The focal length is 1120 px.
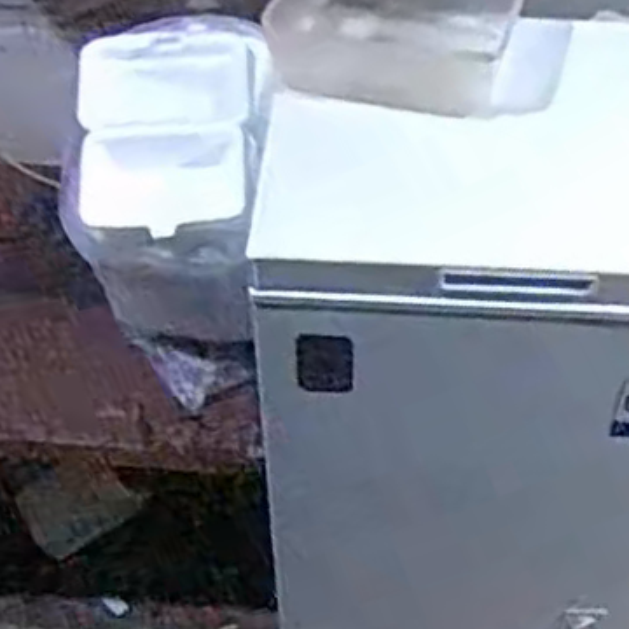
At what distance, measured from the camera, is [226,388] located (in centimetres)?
143.7

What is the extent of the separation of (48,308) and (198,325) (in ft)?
0.855

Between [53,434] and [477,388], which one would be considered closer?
[477,388]

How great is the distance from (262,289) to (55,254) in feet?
1.606

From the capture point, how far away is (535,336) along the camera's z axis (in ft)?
3.868

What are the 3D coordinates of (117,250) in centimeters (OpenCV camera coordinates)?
(-21.7, -7.0, 128.4)

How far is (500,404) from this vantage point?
129.0 centimetres

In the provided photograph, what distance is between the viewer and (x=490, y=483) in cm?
142.0

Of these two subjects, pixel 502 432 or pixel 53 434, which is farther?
pixel 53 434

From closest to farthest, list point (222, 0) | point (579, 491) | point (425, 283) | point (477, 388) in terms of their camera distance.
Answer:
point (425, 283)
point (477, 388)
point (579, 491)
point (222, 0)

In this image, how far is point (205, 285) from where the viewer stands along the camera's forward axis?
130.4 cm

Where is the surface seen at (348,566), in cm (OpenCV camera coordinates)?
(4.8, 36.1, 158.6)

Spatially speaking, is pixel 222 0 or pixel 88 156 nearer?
pixel 88 156

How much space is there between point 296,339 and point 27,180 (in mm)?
664

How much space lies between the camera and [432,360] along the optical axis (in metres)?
1.246

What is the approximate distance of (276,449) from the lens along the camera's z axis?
1.394 m

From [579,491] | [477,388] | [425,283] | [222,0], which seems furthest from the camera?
[222,0]

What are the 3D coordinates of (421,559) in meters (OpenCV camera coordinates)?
(0.152, 0.349, 1.569)

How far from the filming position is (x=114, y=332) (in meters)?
1.514

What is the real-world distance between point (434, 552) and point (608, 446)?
35.8 centimetres

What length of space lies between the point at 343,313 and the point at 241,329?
0.236 meters

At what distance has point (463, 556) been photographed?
60.76 inches

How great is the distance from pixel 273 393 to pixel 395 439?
17.3 cm
